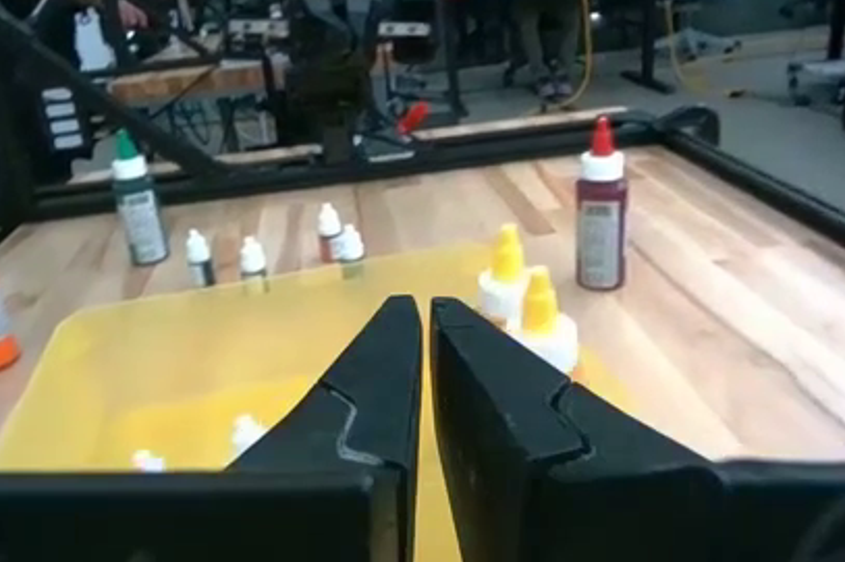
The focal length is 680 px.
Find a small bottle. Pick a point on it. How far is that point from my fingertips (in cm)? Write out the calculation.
Where the fingertips would meet: at (438, 336), depth ≈ 10.9 cm
Small bottle: at (603, 183), depth ≈ 45.2 cm
Forward = object depth − fingertip depth = 45.2 − 10.9 = 34.3 cm
Right of the fingertips ≈ 14.4 cm
Down from the fingertips ≈ -4.4 cm
Total distance = √(forward² + right² + down²) = √(34.3² + 14.4² + (-4.4)²) = 37.5 cm
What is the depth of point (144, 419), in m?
0.40
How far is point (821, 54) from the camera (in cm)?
439.2
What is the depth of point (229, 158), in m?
0.86
